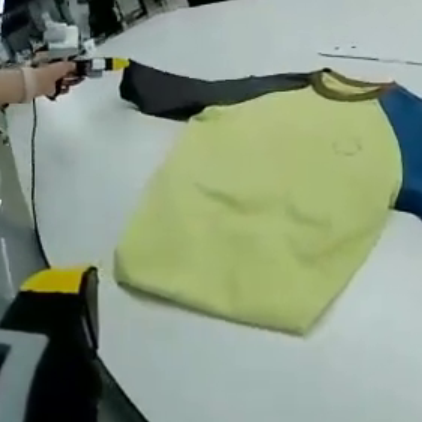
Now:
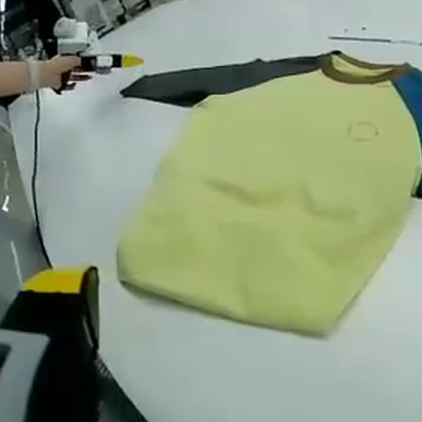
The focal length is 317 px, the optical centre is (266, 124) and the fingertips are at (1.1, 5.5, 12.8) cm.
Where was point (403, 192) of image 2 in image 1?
[381, 204]
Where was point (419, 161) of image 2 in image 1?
[399, 175]
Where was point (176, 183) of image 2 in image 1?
[170, 191]
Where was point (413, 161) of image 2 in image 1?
[393, 175]
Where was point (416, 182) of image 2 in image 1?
[395, 195]
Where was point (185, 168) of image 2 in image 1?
[179, 177]
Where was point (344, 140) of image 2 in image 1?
[330, 154]
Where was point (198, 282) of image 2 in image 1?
[189, 283]
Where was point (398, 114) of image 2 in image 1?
[382, 131]
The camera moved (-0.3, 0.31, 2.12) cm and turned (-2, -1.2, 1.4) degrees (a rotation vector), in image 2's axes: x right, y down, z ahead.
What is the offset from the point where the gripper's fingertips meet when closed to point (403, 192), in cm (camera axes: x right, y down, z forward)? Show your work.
Match in image 1: (381, 204)
Lens distortion: too large to triangulate
Estimated depth ≈ 23.0 cm
Right of the camera ≈ 10.7 cm
Down from the camera ≈ 5.4 cm
From the fingertips = (right, down, depth) - fingertips = (10.7, 5.4, 23.0) - (1.1, 5.5, 12.8) = (9.6, -0.1, 10.2) cm
Would the fingertips close on that exact spot? no
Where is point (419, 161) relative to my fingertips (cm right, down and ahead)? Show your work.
Match in image 1: (399, 175)
Lens distortion: too large to triangulate
Estimated depth ≈ 25.0 cm
Right of the camera ≈ 13.2 cm
Down from the camera ≈ 3.2 cm
From the fingertips = (right, down, depth) - fingertips = (13.2, 3.2, 25.0) - (1.1, 5.5, 12.8) = (12.1, -2.3, 12.2) cm
Would the fingertips close on that exact spot? no
